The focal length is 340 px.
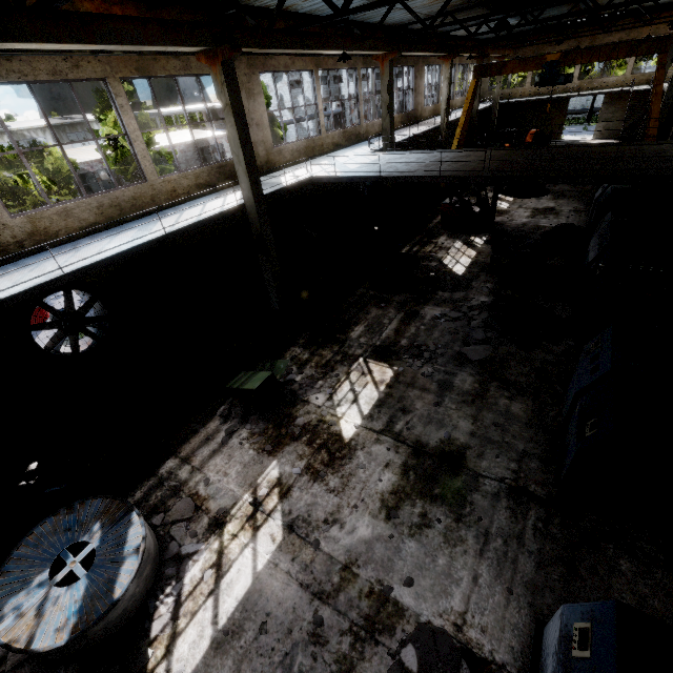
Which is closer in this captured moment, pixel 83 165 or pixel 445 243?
pixel 445 243

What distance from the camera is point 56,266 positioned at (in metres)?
7.74

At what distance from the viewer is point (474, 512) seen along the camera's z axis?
6.20 metres

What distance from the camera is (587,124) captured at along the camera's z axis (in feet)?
147

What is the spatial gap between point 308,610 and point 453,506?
10.0ft

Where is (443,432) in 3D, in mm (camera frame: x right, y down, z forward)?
(2437, 2197, 7684)

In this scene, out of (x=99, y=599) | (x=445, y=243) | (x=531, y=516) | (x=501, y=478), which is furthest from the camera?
(x=445, y=243)

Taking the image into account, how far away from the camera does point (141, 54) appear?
31.5ft

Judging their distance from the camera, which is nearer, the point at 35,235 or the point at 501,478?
the point at 501,478

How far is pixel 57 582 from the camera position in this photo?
511cm

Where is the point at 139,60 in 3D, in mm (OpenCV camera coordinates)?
(-5663, -7928, 9664)

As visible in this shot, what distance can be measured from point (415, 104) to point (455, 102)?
10.2 m

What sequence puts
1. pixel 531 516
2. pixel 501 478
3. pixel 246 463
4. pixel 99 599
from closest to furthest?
pixel 99 599 < pixel 531 516 < pixel 501 478 < pixel 246 463

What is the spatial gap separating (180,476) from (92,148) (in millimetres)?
35492

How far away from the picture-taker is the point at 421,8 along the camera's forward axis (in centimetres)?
1703

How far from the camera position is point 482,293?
40.6ft

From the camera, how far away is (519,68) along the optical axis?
19844 mm

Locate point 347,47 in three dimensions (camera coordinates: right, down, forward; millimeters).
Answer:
(410, -10723, 12500)

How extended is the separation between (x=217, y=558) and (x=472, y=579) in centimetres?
438

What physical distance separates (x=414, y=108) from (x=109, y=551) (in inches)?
1179

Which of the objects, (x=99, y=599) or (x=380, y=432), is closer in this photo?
(x=99, y=599)

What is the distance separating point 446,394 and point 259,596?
5.81 meters

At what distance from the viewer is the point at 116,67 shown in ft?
30.3
